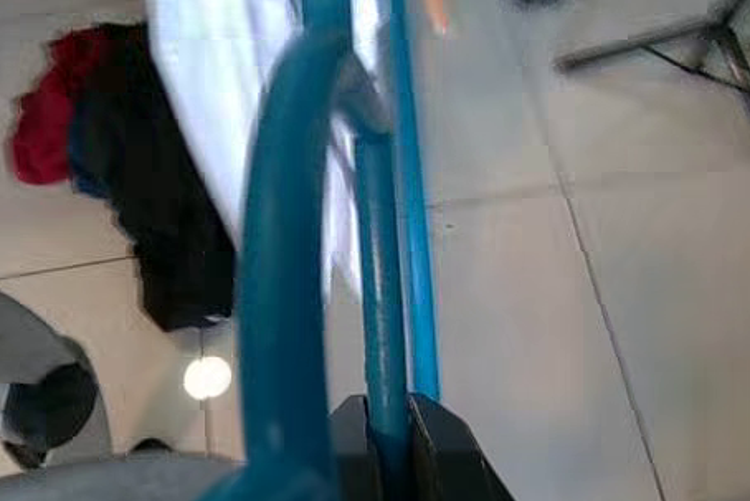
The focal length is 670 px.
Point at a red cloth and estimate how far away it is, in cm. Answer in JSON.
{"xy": [42, 131], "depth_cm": 105.8}
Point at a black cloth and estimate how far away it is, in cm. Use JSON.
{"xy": [132, 147], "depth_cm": 92.4}
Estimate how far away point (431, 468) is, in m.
0.079
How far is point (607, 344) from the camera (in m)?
0.876
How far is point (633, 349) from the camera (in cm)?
87.0
